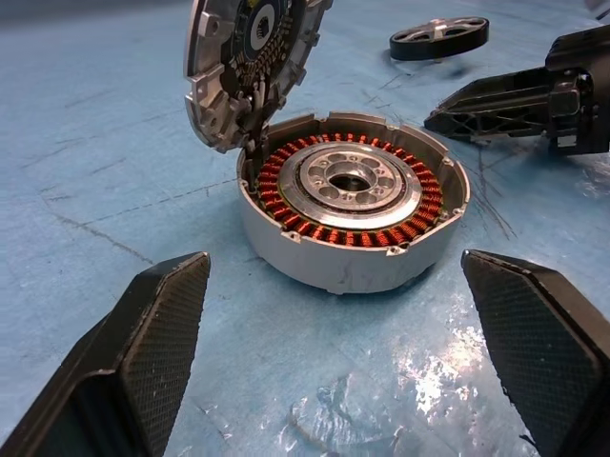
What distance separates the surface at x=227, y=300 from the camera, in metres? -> approx. 0.143 m
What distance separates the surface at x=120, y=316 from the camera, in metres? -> approx. 0.067 m
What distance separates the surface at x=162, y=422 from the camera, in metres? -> approx. 0.072 m
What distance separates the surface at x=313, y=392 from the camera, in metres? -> approx. 0.119 m
